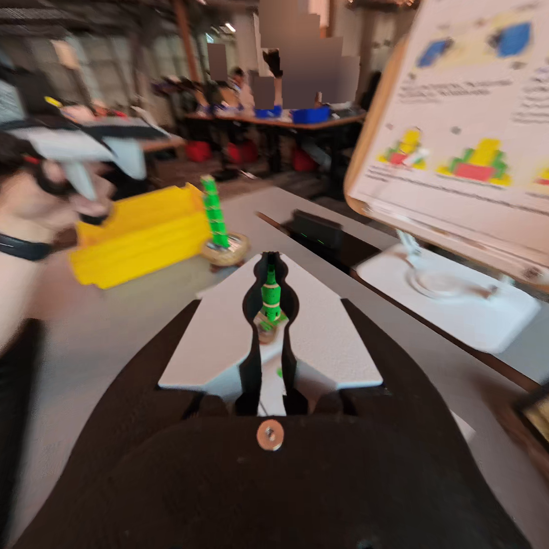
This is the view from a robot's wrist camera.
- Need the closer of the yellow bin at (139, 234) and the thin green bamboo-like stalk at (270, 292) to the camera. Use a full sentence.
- From the camera's viewpoint, the closer of the yellow bin at (139, 234) and the thin green bamboo-like stalk at (270, 292) is the thin green bamboo-like stalk.
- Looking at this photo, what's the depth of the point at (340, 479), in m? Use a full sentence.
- The distance from the camera to the point at (340, 479) is 0.044m.
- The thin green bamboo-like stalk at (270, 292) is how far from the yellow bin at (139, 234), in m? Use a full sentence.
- The yellow bin at (139, 234) and the thin green bamboo-like stalk at (270, 292) are 0.413m apart.
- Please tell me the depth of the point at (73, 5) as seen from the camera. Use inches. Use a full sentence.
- The range from the camera to the point at (73, 5) is 169.9in.
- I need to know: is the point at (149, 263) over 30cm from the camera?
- yes
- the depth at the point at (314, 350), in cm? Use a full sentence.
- From the lens, the point at (314, 350) is about 7.3cm away.
